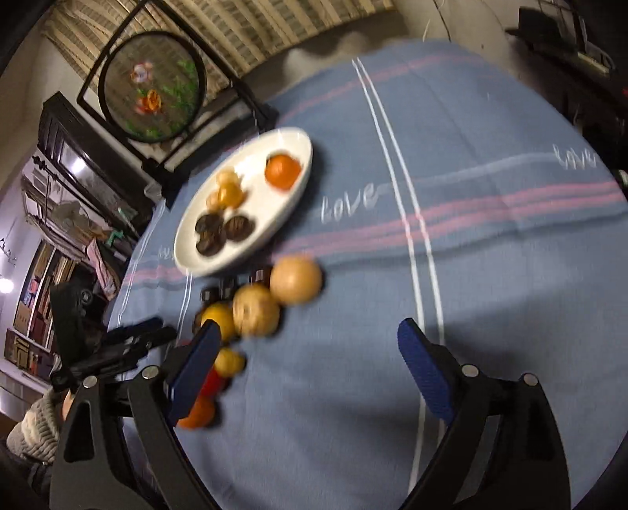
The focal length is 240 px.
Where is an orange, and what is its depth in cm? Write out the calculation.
Position in the image: (282, 170)
Edge pixels: (274, 187), (288, 155)
Size in pixels = √((288 − 274)² + (187 − 155)²) = 35 px
True size ≈ 4.1 cm
Depth = focal length × true size ÷ size in pixels = 240 × 4.1 ÷ 35 = 28.1 cm
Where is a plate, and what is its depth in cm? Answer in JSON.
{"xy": [297, 146], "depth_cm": 30.7}
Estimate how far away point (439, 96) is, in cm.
22.6
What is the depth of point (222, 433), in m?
0.173
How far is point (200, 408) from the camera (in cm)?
17.3
